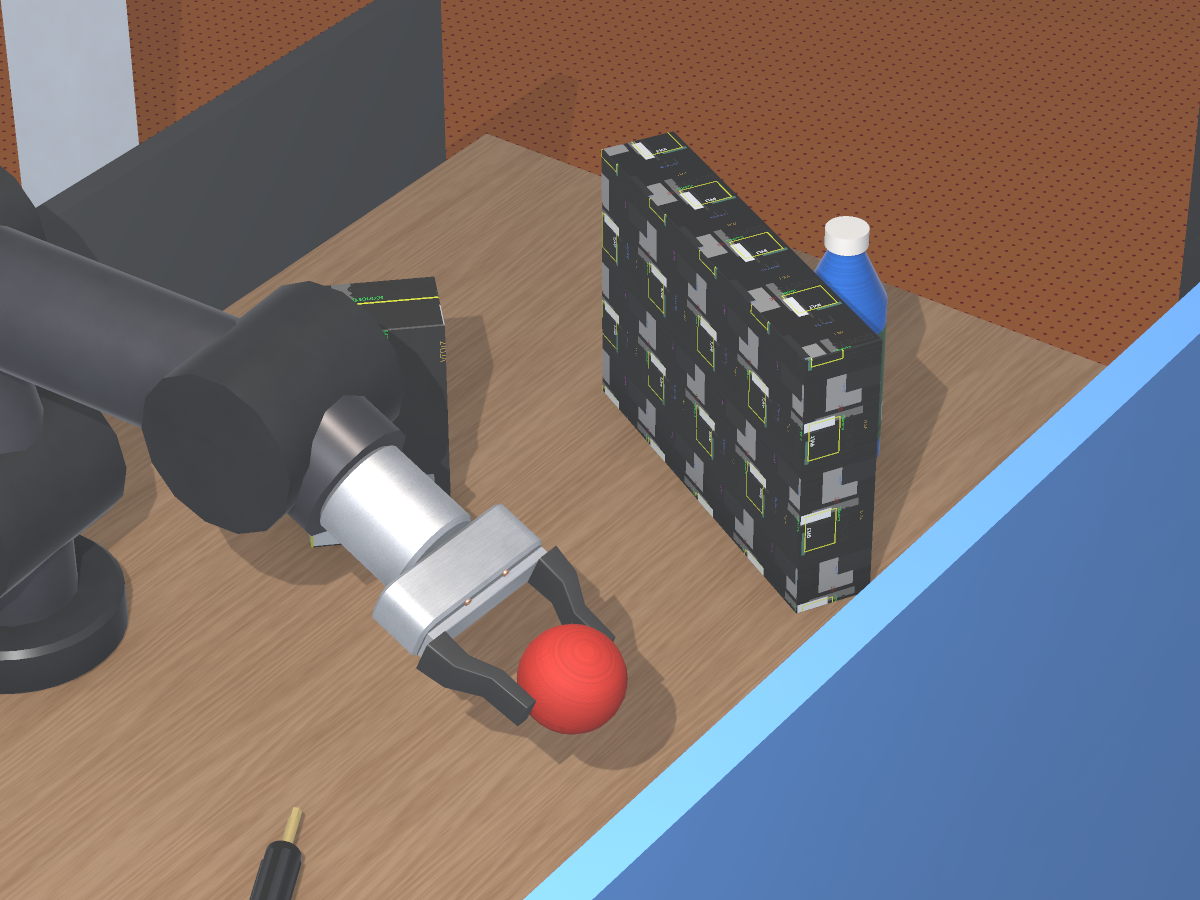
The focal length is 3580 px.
Q: What distance is the box at (740, 369) from the camera at (metres)?
A: 2.35 m
Q: Give the depth of point (854, 355) relative to the camera. Give it in metres.
A: 2.27 m
Q: Point (47, 344) is less than 4.4 m from camera, true? Write 1 for yes and 0 for no.
A: 1
